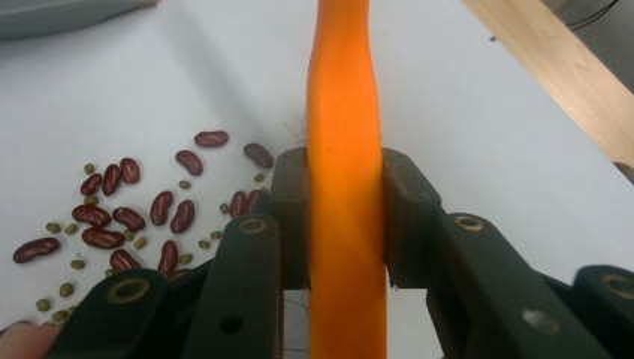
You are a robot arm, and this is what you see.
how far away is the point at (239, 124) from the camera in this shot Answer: ~7.0 inches
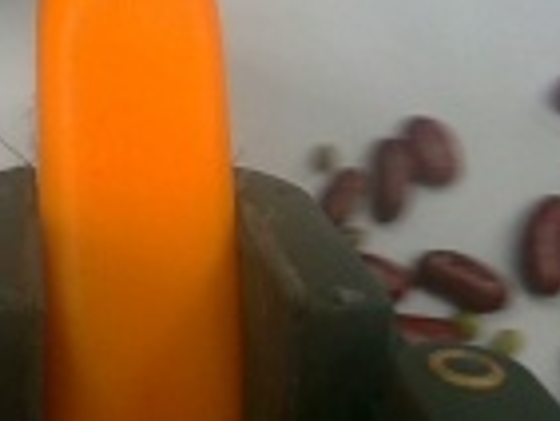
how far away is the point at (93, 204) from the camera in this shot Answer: ~3.0 inches
